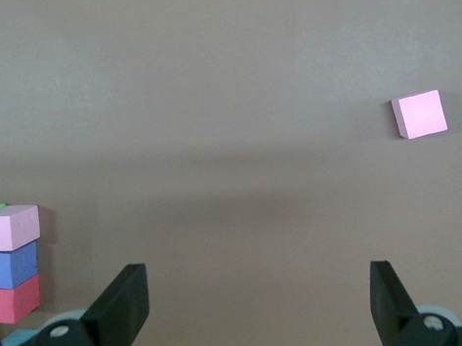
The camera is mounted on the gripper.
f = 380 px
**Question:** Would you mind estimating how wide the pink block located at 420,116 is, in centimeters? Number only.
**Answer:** 6.7

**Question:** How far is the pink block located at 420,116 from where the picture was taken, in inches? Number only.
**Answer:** 22.6

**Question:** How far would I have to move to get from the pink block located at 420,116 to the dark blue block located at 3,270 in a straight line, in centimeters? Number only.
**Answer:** 73.0

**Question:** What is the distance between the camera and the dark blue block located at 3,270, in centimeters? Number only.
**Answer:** 63.1

